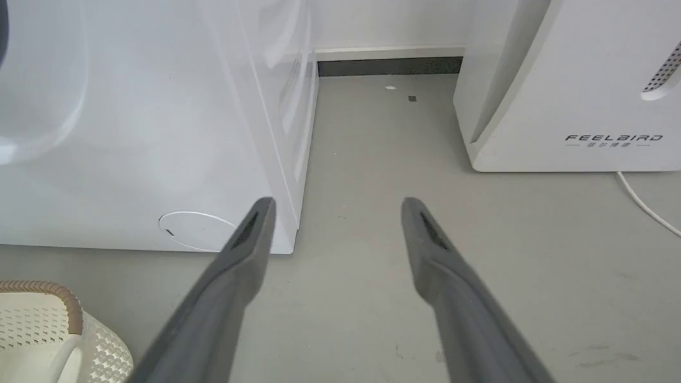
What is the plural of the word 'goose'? Geese
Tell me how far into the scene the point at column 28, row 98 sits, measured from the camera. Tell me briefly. Depth: 27.5 cm.
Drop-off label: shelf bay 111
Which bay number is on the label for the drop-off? Bay 111
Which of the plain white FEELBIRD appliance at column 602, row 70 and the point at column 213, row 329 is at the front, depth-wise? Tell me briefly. That would be the point at column 213, row 329.
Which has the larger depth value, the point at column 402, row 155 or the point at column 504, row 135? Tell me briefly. The point at column 402, row 155, it's more distant.
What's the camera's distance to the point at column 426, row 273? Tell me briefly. Its depth is about 8.7 cm.
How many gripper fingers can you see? Two fingers
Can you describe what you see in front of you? I see a grey floor between two white appliances, with a pale wall behind them. A woven-style basket sits at the lower left, and a white cord runs across the floor on the right. My two grey gripper fingers reach in from the bottom.
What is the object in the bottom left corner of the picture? It is a cream basket with a brown rim.
